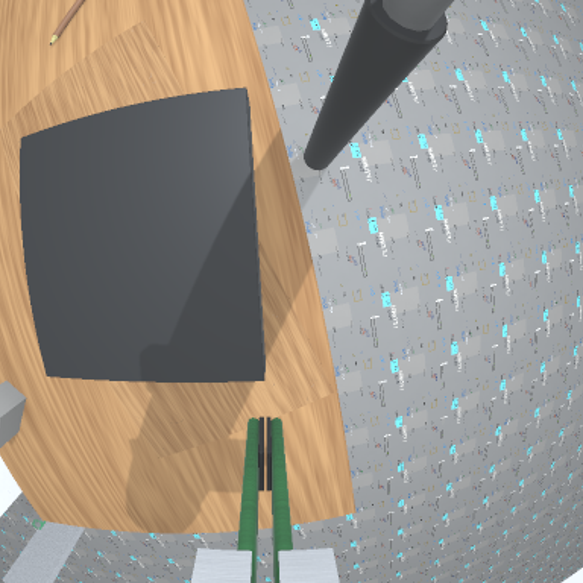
I'm teleoperating. How do I nudge the gripper in its own frame to get to the surface at (x=266, y=170)?
=> To get to the surface at (x=266, y=170): 0.1 centimetres to the right, 15.4 centimetres up and 15.8 centimetres forward.
What direction, left or right, puts the gripper in line with the block at (x=0, y=415)?
=> It's left for the block at (x=0, y=415).
What depth does the camera see the box at (x=146, y=242) at?
=> Roughly 25.7 centimetres.
Up or down, and how much, to bring the fingers in line with the surface at (x=41, y=299) in the wrist camera picture?
=> Nudge it 4.2 centimetres up.
Would a move to the left bring the gripper in line with the box at (x=146, y=242)?
=> yep
